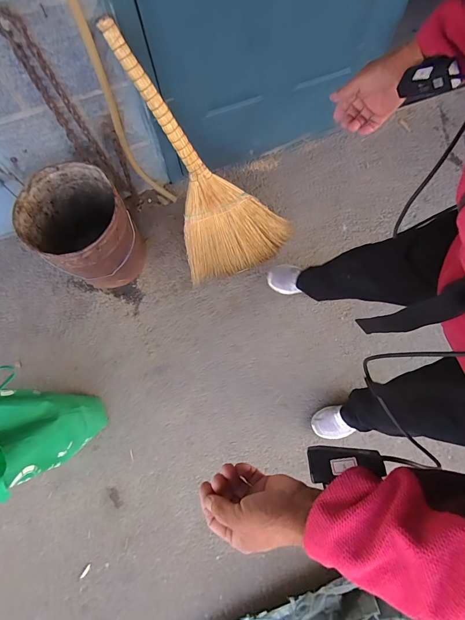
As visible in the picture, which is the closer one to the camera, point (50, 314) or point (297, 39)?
point (297, 39)

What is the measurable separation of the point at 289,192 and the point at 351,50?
462 millimetres

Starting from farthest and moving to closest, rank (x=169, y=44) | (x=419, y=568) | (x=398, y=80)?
(x=169, y=44), (x=398, y=80), (x=419, y=568)

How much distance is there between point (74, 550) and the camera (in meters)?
1.011

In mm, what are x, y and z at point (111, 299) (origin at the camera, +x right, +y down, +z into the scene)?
(-436, -37, 1196)

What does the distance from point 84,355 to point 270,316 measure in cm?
66.7

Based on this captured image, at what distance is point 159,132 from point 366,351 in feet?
3.306

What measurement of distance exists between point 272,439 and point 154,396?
419 millimetres

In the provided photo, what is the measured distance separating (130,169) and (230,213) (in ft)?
1.229

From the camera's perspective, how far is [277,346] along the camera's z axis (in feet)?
3.808

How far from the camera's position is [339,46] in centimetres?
101.3

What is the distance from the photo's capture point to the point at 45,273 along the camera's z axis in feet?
3.958

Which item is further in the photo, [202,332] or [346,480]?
[202,332]

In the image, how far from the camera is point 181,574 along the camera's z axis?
3.246 feet

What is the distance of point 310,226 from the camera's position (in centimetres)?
126.2

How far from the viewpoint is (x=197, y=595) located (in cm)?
96.9

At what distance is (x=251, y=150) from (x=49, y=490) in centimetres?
136.4

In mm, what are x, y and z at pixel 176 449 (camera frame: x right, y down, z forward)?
(-185, 458, 1083)

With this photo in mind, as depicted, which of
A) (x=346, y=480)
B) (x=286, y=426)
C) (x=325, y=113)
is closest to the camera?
(x=346, y=480)

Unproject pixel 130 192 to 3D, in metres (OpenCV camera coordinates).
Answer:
(-0.374, -0.431, 1.210)

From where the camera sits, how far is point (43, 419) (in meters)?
0.888

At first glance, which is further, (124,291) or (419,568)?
(124,291)

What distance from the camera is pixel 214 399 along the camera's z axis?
1123 mm
